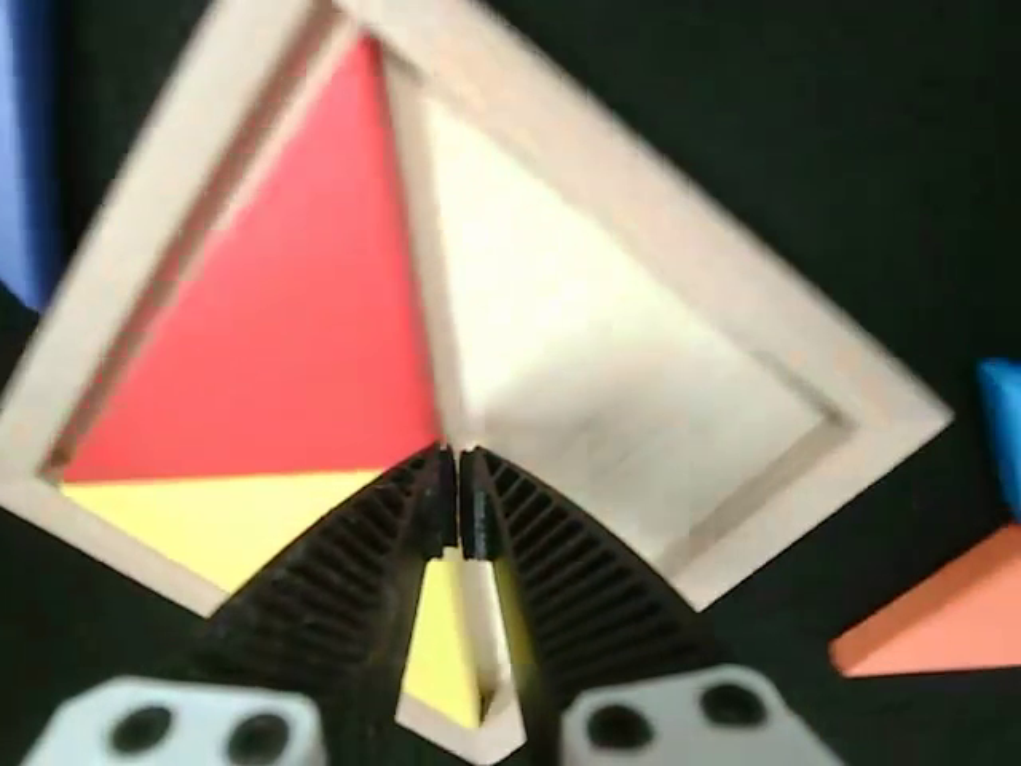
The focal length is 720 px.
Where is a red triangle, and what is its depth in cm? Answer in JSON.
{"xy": [270, 334], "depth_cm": 12.3}
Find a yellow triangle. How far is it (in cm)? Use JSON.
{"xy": [193, 521], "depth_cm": 14.3}
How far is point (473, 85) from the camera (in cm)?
10.4
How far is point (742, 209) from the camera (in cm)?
11.1
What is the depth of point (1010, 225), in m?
0.11
